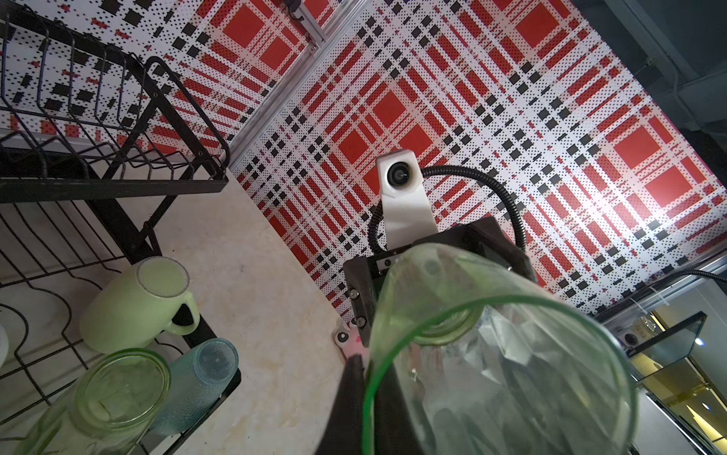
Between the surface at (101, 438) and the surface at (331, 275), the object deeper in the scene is the surface at (331, 275).
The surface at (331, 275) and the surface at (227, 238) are thirteen inches apart.
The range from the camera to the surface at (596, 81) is twenty-four inches.
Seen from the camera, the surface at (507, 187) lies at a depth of twenty-seven inches.
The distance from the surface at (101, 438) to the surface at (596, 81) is thirty-eight inches.
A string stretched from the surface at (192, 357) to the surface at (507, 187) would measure twenty-nine inches.
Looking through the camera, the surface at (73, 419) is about seven inches away.
